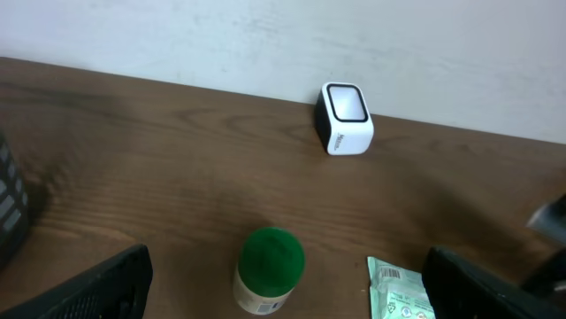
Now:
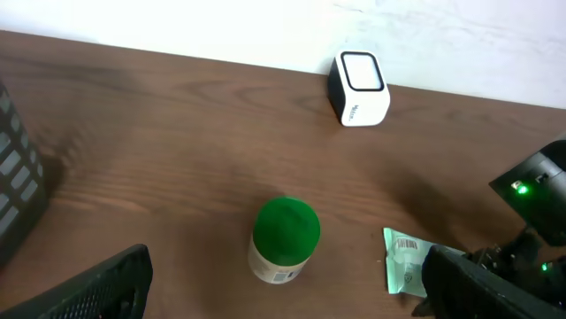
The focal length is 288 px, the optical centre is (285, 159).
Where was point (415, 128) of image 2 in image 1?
[398, 157]
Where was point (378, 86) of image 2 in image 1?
[362, 117]
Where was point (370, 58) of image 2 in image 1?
[354, 90]
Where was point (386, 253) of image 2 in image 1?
[370, 283]
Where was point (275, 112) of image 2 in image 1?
[263, 140]
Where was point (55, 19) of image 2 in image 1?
[50, 46]
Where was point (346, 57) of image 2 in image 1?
[331, 89]
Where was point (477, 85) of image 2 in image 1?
[456, 116]
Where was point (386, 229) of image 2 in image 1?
[369, 258]
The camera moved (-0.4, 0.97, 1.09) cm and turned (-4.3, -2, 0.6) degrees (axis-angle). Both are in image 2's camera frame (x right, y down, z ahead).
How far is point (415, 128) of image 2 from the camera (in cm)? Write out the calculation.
Match in image 1: (398, 157)
Lens distortion: small
With the camera's turn undone = (398, 157) rotated by (4.3, 2, -0.6) degrees = (410, 134)
Shift in y = 134 - 128 = 6 px, too small to triangulate
Estimated depth ≈ 54.8 cm
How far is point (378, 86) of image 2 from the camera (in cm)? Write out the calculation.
Match in image 1: (362, 117)
Lens distortion: small
With the camera's turn undone = (362, 117) rotated by (4.3, 2, -0.6) degrees = (373, 93)
Shift in y = 93 - 86 = 7 px, too small to triangulate
Estimated depth ≈ 49.6 cm
